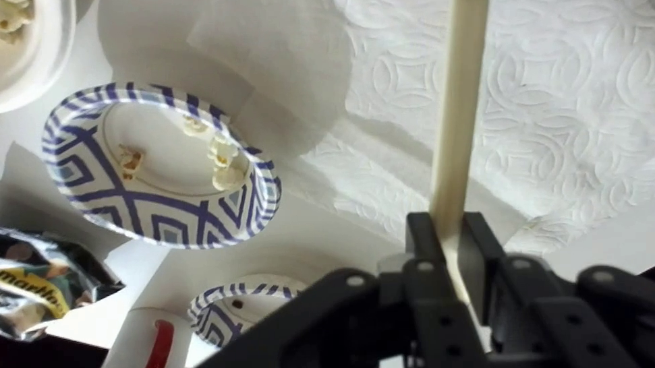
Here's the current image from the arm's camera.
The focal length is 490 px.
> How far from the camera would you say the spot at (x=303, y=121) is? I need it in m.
0.324 m.
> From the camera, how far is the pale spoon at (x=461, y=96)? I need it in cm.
14.7 cm.
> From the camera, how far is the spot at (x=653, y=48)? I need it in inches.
10.4 in.
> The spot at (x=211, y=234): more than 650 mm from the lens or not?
No.
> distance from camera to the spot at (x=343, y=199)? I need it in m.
0.375 m.
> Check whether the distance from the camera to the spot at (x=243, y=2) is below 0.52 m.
Yes.
